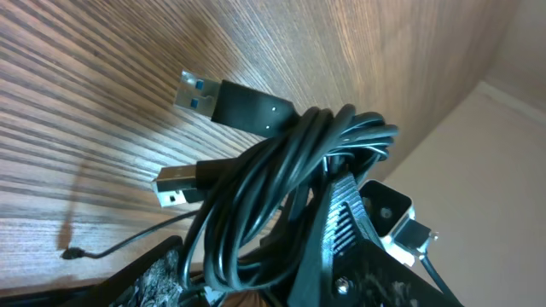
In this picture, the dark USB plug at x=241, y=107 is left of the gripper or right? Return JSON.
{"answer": "left"}
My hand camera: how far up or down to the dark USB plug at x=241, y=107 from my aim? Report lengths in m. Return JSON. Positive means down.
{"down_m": -0.042}
